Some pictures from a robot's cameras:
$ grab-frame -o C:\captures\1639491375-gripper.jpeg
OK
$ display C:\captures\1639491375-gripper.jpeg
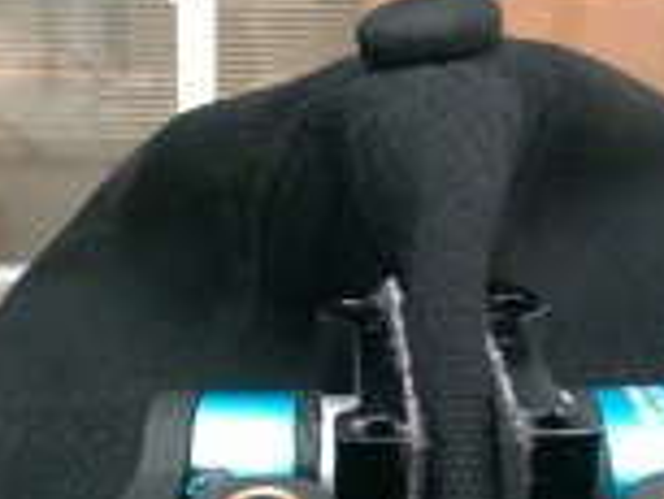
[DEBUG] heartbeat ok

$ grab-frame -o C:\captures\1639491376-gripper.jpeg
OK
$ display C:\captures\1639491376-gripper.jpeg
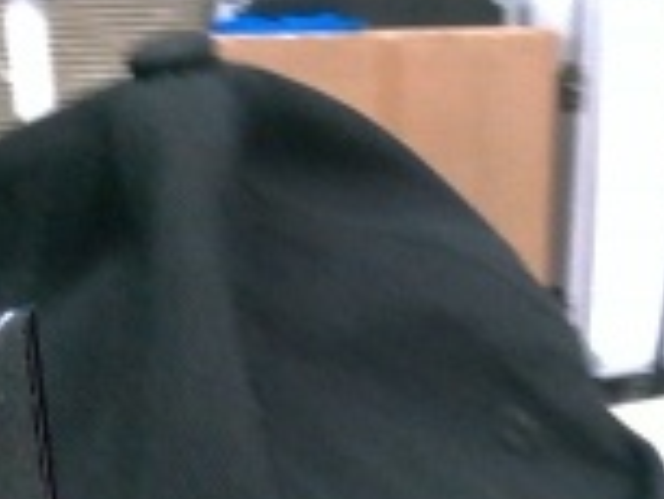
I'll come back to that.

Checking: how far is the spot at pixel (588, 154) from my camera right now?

approx. 212 centimeters

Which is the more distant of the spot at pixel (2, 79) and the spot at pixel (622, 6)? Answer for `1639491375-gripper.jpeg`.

the spot at pixel (2, 79)

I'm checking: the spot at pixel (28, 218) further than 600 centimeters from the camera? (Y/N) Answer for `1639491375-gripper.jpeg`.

N

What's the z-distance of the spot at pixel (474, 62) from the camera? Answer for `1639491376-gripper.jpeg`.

approx. 207 centimeters

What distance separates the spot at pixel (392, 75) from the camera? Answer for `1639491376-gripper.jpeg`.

approx. 203 centimeters

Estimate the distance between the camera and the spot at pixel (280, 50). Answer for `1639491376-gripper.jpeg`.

approx. 197 centimeters

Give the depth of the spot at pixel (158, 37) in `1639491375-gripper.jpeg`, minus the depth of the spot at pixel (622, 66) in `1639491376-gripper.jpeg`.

41 centimeters

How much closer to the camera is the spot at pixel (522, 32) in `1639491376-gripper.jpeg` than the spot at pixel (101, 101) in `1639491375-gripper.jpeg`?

44 centimeters

